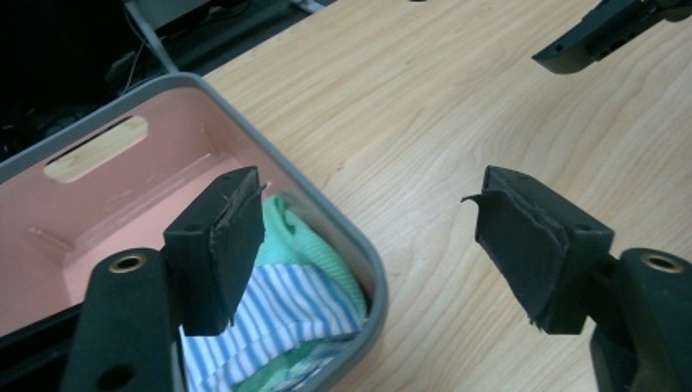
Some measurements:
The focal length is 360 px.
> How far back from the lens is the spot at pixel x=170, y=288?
Depth: 6.8 cm.
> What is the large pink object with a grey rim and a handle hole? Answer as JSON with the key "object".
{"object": "storage bin"}
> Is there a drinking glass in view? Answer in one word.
No
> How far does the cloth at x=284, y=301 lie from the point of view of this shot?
Somewhere near 21.1 cm.
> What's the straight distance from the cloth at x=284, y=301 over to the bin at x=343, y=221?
Around 6.8 cm, point to point.
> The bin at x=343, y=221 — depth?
Around 18.1 cm.
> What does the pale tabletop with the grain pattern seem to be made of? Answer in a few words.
Wood or wood laminate
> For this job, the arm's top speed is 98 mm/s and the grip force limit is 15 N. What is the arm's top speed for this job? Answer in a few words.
98 mm/s
